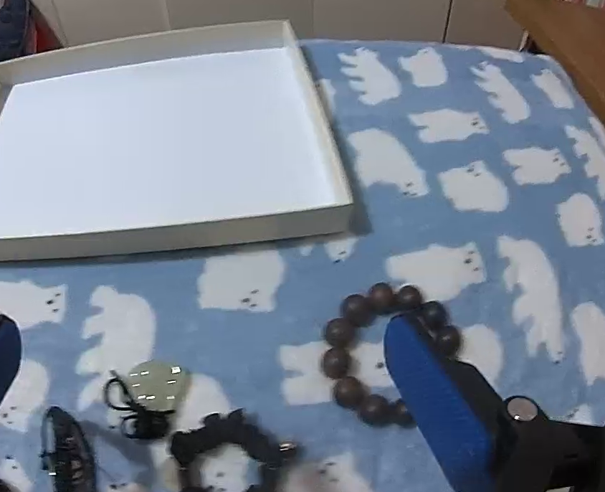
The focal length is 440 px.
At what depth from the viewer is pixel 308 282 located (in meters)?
0.300

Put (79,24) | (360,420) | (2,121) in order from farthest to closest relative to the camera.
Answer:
(79,24) > (2,121) > (360,420)

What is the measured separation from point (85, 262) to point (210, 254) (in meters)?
0.092

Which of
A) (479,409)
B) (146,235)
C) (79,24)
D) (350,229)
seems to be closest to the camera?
(479,409)

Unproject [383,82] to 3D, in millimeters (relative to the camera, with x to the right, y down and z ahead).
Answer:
(85, -157, 413)

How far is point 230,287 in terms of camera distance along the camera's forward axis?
29.5cm

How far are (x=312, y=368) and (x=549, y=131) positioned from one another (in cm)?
33.2

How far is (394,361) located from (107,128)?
1.132 feet

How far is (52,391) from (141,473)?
0.262ft

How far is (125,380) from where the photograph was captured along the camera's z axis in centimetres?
25.2

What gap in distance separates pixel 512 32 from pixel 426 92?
3.474 ft

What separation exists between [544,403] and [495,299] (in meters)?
0.085

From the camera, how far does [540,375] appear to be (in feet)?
0.883

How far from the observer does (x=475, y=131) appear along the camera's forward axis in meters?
0.382

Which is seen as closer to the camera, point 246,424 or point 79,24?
point 246,424

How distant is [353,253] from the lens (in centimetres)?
31.5

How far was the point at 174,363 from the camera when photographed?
25.6cm

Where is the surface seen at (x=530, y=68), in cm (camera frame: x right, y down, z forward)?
(28.7, -19.6, 45.4)

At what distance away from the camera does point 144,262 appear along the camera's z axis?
0.977 feet

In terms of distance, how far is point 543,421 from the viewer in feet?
0.244

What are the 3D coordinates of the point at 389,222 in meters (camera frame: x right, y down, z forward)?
(0.066, -0.016, 0.328)

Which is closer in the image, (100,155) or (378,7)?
(100,155)

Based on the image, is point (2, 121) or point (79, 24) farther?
point (79, 24)
